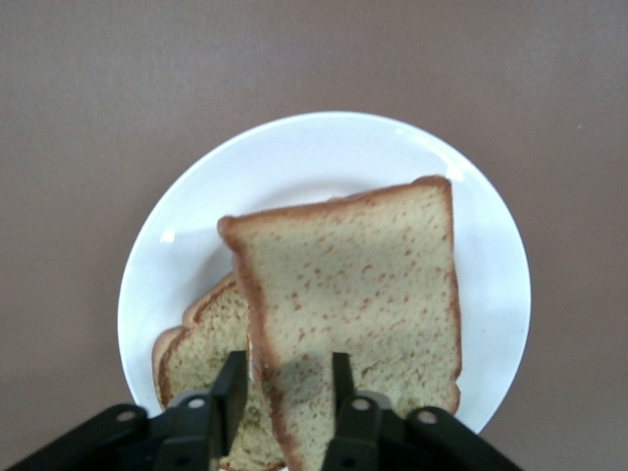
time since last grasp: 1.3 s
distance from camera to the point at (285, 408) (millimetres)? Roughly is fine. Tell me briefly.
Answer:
The depth at the point at (285, 408) is 178 mm.
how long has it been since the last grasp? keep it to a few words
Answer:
1.3 seconds
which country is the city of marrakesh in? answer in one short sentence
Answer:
marrakesh is in morocco.
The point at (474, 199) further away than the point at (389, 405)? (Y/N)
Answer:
Y
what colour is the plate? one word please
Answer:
white
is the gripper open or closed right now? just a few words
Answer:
open, fingers apart
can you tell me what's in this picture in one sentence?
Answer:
a black two-fingered gripper is held over a white plate with slices of bread on it, on a plain brownish surface.
